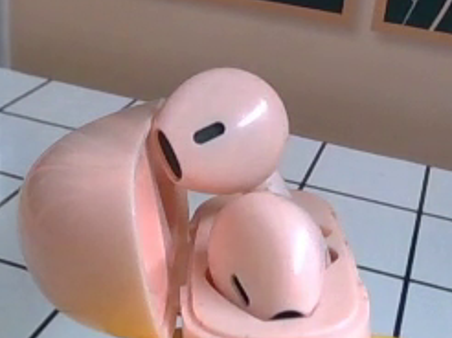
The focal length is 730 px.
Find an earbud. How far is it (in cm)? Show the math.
Pixel: (267, 248)
Edges: (266, 191), (266, 318)
Size in pixels = 318 - 191 = 127 px
Real size ~ 1.5 cm
Depth = focal length * real size / size in pixels = 730 * 1.5 / 127 = 8.6 cm
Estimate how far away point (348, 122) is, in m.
0.763
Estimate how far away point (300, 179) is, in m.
0.632
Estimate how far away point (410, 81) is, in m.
0.730
